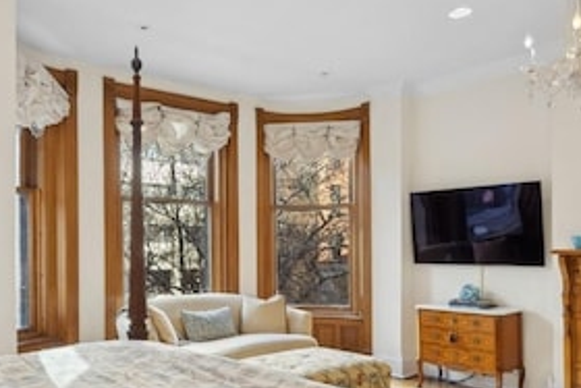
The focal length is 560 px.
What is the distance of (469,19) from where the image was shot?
13.3ft

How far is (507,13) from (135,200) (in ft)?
9.04

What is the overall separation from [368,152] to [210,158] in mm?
1550

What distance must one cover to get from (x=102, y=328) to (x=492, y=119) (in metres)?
3.75

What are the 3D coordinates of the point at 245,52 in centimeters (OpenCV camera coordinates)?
(-39, -110, 449)

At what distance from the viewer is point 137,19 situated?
3728mm

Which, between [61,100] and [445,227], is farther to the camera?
[445,227]

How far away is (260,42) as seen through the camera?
4.28m

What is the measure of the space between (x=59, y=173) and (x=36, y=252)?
653mm

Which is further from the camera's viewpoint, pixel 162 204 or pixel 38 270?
pixel 162 204

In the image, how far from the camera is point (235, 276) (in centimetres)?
535

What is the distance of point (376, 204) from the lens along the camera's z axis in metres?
5.56

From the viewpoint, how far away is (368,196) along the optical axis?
5.61 metres

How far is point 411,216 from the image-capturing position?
537cm

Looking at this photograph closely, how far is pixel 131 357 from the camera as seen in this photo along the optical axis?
195 centimetres

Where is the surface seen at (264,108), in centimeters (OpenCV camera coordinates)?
(-30, -85, 577)

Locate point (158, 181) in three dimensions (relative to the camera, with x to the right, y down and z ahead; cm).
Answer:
(-125, -10, 507)

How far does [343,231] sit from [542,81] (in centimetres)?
256

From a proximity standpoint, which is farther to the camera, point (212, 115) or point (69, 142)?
point (212, 115)

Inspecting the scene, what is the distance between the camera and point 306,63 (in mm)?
4799

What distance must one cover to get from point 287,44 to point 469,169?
2.04m
